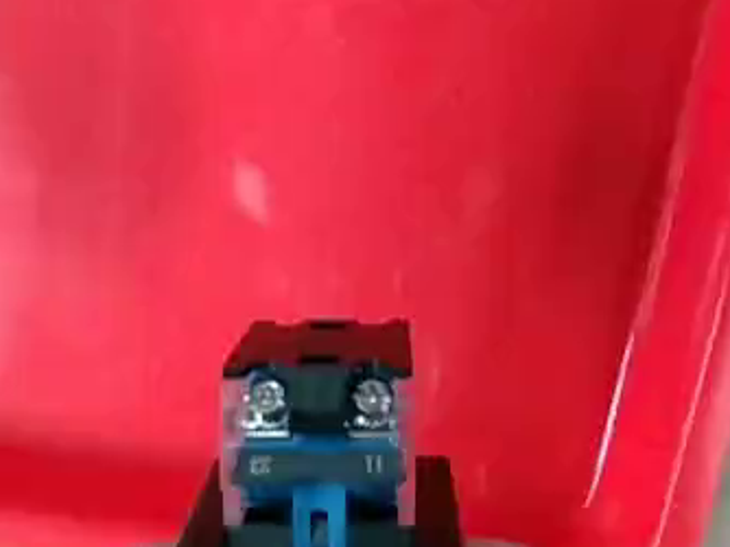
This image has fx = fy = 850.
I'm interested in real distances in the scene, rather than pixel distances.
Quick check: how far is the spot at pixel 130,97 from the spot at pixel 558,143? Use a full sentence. The direct distance between the spot at pixel 130,97 and the spot at pixel 558,143 works out to 0.126 m.
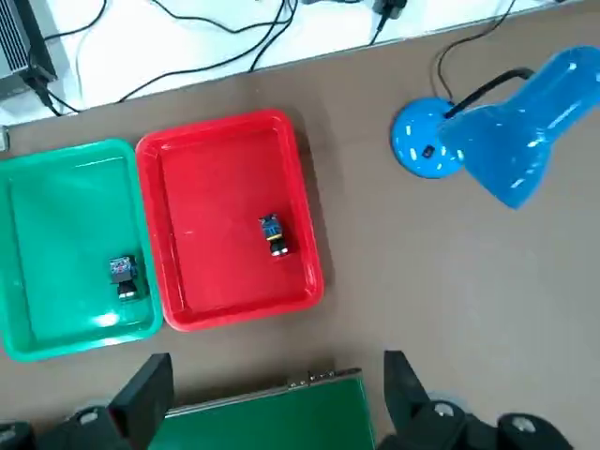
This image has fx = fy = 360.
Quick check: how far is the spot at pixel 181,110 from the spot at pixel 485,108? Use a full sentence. The direct distance between the spot at pixel 181,110 and the spot at pixel 485,108 works out to 0.493 m.
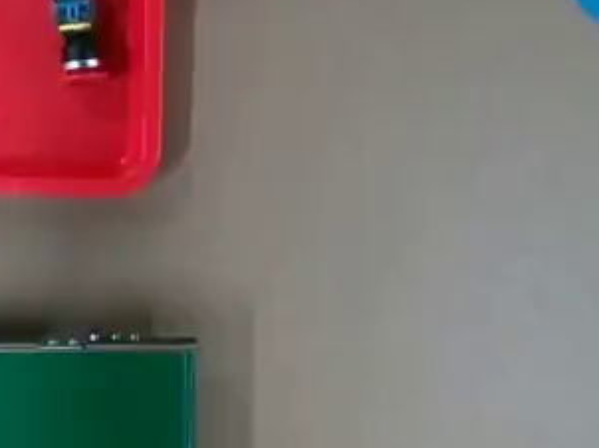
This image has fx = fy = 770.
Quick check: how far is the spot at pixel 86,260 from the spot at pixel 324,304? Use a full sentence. The direct distance between the spot at pixel 86,260 and the spot at pixel 324,304 works out to 0.194 m.
